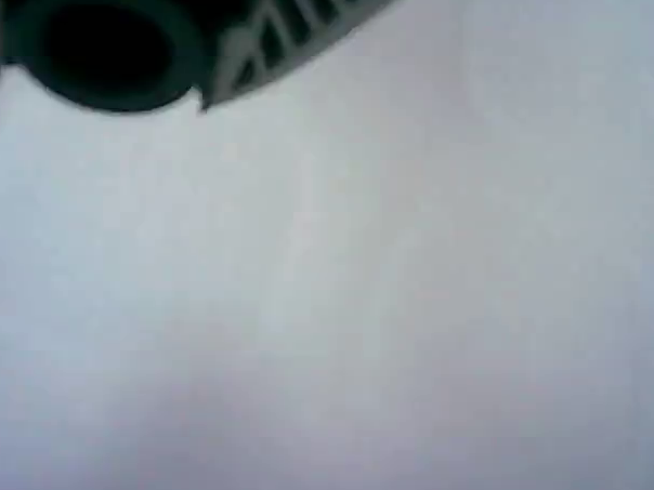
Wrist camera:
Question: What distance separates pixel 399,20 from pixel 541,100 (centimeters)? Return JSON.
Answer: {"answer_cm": 5.9}

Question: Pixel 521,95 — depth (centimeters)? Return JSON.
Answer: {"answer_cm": 17.9}

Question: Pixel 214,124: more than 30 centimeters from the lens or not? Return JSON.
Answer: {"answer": false}

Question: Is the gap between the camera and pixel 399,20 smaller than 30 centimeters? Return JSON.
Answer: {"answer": true}

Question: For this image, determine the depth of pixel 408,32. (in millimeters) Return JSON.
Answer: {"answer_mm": 172}

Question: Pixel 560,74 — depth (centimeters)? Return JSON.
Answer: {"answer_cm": 17.5}

